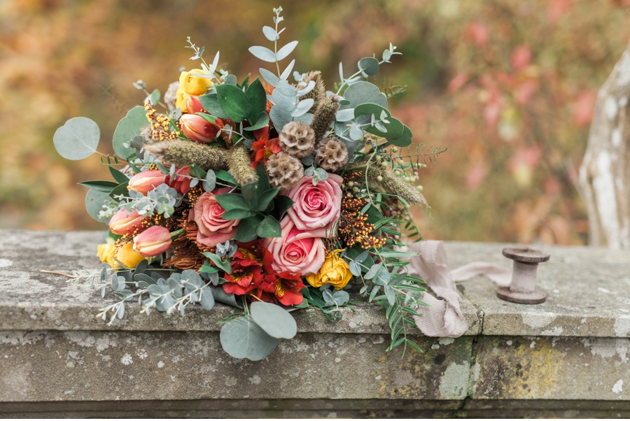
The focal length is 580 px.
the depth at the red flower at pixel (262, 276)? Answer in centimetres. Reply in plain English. The depth is 57.2cm.
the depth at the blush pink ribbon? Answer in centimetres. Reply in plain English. The depth is 68.6cm.
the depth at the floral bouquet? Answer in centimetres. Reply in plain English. The depth is 54.8cm.
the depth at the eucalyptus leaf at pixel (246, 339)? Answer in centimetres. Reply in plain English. The depth is 55.5cm.
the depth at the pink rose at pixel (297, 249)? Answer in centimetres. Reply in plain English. The depth is 56.8cm.
